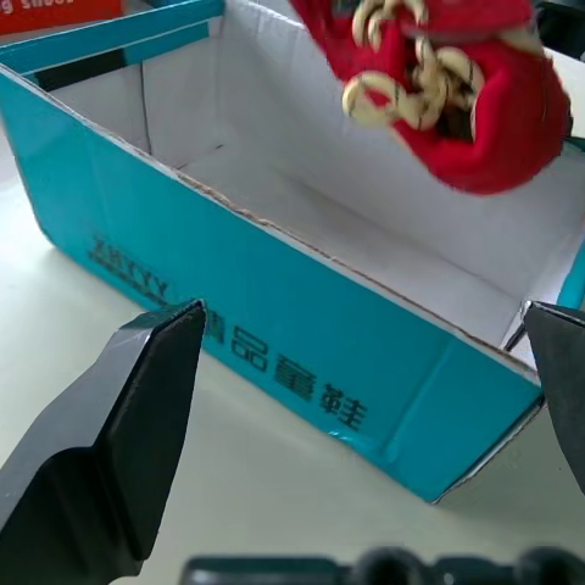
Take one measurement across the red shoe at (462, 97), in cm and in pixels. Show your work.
Real span ≈ 7.3 cm
Edge pixels: (344, 97), (567, 97)
Span in the image = 567 − 344 = 223 px
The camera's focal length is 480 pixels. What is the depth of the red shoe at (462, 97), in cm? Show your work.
Depth = focal length × real span ÷ span in the image = 480 × 7.3 ÷ 223 = 15.7 cm
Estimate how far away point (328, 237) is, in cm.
24.6
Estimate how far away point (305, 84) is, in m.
0.237
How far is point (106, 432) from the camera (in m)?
0.061
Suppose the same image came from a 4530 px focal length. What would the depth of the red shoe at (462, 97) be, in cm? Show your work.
Depth = focal length × real span ÷ span in the image = 4530 × 7.3 ÷ 223 = 148.3 cm
